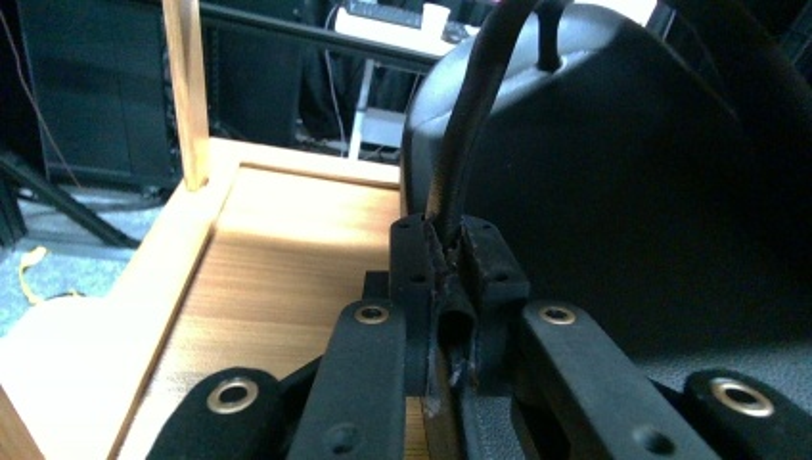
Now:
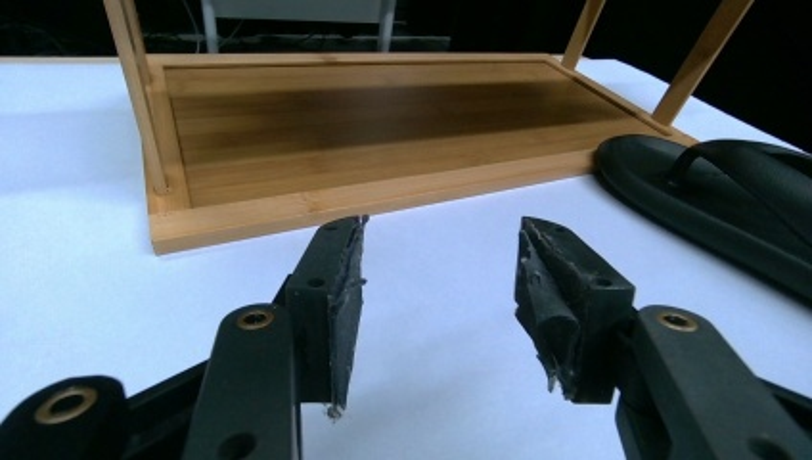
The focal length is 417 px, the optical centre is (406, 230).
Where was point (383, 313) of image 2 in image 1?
out of view
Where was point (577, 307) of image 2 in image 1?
on the gripper
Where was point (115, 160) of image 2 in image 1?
out of view
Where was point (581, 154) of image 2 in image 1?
out of view
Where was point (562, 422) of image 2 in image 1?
out of view
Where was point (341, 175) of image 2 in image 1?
out of view
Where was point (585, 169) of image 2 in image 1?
out of view
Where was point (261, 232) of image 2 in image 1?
out of view
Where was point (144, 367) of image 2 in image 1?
out of view
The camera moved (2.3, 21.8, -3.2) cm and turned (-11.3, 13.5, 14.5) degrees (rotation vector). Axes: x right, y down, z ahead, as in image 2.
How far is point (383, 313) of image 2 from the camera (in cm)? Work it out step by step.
In image 1: out of view, so can't triangulate
Depth by eye ~ 20.0 cm
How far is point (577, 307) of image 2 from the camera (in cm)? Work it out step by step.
In image 1: it moves with the camera, so can't triangulate
Depth by eye ~ 7.9 cm
